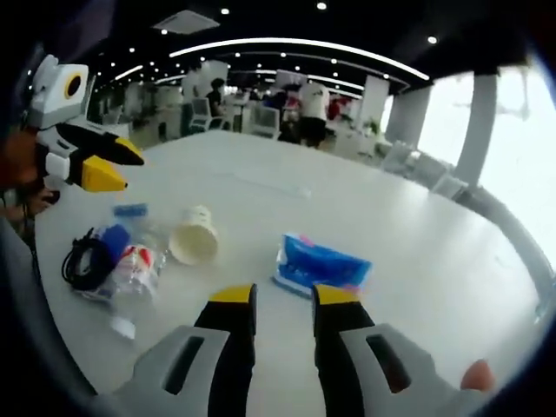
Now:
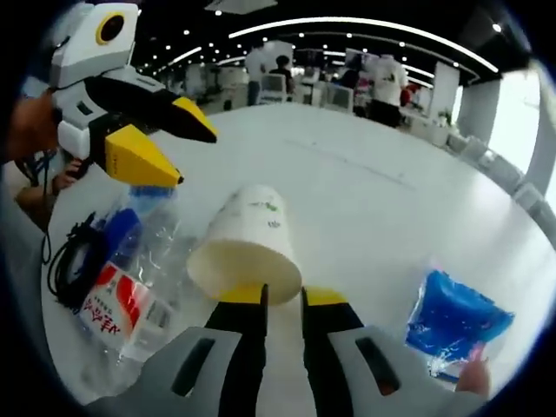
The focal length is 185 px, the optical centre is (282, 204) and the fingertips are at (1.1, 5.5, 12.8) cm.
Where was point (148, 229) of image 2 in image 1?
[135, 235]
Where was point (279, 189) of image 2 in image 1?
[207, 207]
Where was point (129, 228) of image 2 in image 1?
[121, 238]
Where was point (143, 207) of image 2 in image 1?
[126, 223]
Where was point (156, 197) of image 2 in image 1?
[134, 216]
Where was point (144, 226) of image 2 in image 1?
[131, 234]
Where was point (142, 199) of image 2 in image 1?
[123, 217]
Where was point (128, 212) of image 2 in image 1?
[117, 227]
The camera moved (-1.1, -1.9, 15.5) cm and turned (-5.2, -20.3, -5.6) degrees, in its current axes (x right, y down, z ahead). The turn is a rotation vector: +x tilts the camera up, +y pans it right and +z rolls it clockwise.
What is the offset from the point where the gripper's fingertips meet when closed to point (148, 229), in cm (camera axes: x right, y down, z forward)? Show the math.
Same point in image 1: (135, 235)
Lens distortion: too large to triangulate
Depth by eye: about 15.7 cm
Right of the camera: about -14.1 cm
Down from the camera: about 2.7 cm
Offset = (right, down, depth) - fingertips = (-14.1, 2.7, 15.7) - (1.1, 5.5, 12.8) = (-15.2, -2.8, 2.9) cm
Between the fingers? no
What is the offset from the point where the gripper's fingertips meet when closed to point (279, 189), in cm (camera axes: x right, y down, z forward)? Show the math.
Same point in image 1: (207, 207)
Lens distortion: small
With the camera's turn undone = (207, 207) rotated by (5.2, 20.3, 5.6) degrees = (277, 187)
Disparity in x = 277 - 279 = -2 px, too small to triangulate
Depth by eye: about 24.4 cm
Right of the camera = (x - centre x) * depth / focal length = (279 - 282) * 24.4 / 185 = -0.4 cm
Down from the camera = (y - centre y) * depth / focal length = (189 - 204) * 24.4 / 185 = -2.0 cm
Offset = (right, down, depth) - fingertips = (-0.4, -2.0, 24.4) - (1.1, 5.5, 12.8) = (-1.5, -7.5, 11.6) cm
Between the fingers? no
